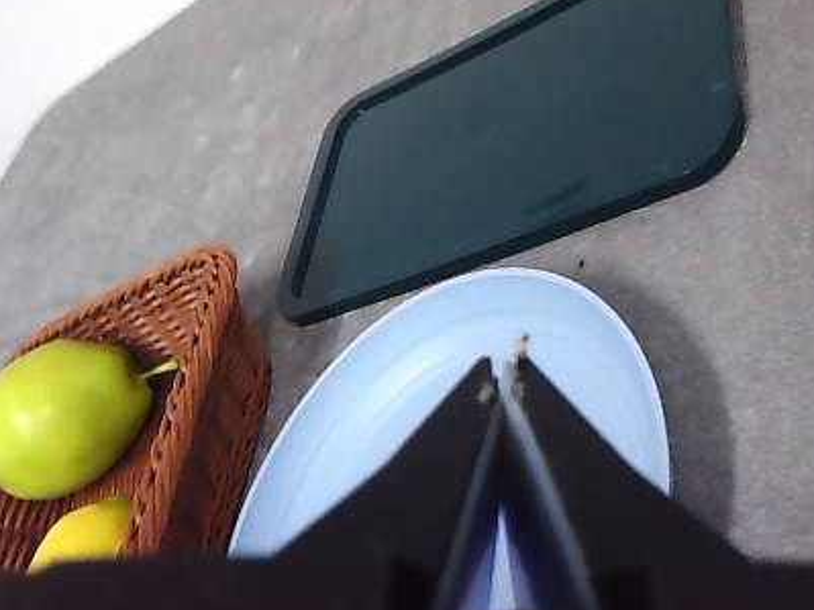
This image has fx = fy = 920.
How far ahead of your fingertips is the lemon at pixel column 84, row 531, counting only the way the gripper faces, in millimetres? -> 223 millimetres
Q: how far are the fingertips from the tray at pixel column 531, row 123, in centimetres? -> 32.4 centimetres
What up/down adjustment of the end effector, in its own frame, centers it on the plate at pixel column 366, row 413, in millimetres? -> Down 155 millimetres
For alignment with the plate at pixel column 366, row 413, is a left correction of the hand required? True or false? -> True
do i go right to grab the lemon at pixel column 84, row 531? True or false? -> False
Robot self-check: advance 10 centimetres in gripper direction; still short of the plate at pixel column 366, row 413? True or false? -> True
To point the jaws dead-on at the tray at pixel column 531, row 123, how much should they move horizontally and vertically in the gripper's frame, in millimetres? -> Right 13 millimetres, down 51 millimetres
